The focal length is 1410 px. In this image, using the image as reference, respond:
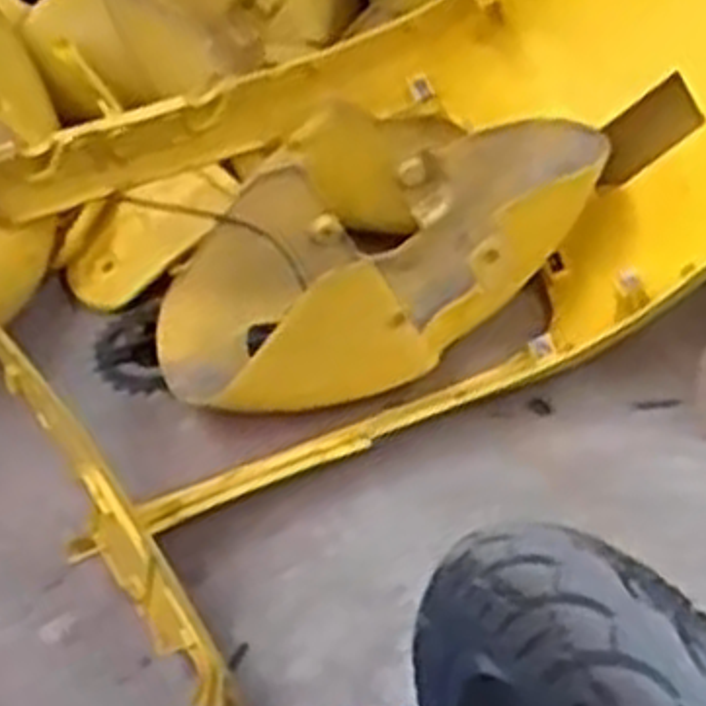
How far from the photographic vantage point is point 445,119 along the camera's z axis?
113.2 centimetres

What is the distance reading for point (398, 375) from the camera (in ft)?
3.238

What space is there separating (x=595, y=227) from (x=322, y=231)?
211mm

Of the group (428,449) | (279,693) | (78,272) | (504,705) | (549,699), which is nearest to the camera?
(549,699)

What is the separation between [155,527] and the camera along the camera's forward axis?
35.61 inches

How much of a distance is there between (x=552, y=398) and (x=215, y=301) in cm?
25.0

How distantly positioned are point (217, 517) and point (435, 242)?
0.870ft

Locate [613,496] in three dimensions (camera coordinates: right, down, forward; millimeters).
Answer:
(175, 97, 938)

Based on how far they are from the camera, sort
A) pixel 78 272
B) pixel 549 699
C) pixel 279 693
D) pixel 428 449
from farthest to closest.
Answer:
1. pixel 78 272
2. pixel 428 449
3. pixel 279 693
4. pixel 549 699

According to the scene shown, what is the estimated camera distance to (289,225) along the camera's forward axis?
103.3 cm

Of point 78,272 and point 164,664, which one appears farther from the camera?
point 78,272

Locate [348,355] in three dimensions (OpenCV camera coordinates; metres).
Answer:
(-0.003, 0.002, 0.943)

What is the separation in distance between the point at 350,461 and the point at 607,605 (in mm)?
530

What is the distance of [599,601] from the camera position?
1.497ft

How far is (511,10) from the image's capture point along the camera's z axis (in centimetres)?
108.8

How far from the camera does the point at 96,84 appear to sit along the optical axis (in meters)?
1.153

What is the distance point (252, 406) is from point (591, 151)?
0.305 m

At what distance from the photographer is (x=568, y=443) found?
982 mm

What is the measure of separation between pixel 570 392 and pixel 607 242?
129 mm

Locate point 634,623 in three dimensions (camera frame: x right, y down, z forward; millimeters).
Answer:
(90, 86, 443)

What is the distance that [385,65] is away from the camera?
3.565 feet

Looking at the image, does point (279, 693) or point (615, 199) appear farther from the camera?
point (615, 199)

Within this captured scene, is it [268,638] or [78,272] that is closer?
[268,638]
